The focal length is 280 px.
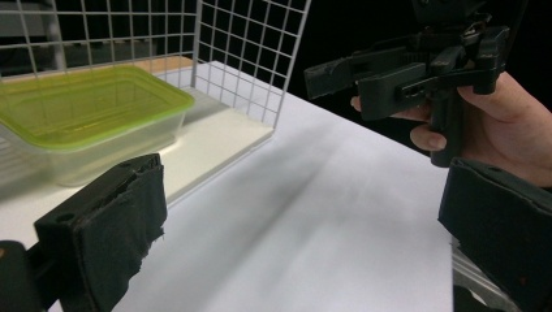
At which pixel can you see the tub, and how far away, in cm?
(83, 117), 28.7 cm

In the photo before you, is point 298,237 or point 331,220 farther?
point 331,220

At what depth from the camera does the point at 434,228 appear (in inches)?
12.85

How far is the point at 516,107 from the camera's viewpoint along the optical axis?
19.7 centimetres

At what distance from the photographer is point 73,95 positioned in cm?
28.0

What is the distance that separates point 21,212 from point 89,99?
5.36 inches

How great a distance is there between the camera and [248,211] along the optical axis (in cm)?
27.5

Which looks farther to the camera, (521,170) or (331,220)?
(331,220)

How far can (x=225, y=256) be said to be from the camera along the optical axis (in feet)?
0.75

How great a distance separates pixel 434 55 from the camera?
198 mm

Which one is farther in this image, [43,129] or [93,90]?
[93,90]

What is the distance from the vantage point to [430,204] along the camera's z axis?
365mm

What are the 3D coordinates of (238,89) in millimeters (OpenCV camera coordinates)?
(-63, -118, 501)

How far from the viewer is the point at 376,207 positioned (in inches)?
13.04

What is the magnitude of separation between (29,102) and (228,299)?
0.798 ft

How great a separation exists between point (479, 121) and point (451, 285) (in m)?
0.15

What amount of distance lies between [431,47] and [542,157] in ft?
0.40

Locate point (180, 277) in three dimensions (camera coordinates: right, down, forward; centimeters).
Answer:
(-6.9, 8.9, 20.4)
